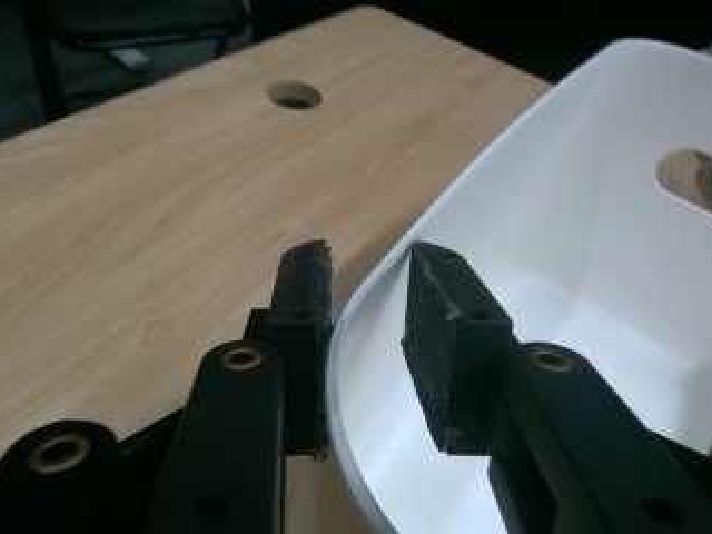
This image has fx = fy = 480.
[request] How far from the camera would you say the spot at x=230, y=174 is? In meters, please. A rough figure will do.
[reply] It's roughly 0.34 meters from the lens.
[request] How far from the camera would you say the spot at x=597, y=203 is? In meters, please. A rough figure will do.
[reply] It's roughly 0.26 meters from the lens.
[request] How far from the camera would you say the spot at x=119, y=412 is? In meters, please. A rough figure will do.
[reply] It's roughly 0.21 meters from the lens.
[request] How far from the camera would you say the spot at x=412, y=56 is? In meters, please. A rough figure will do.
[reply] It's roughly 0.52 meters from the lens.
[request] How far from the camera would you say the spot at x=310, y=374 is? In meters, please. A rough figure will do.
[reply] It's roughly 0.08 meters from the lens.
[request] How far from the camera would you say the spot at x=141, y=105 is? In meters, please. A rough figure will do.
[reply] It's roughly 0.37 meters from the lens.
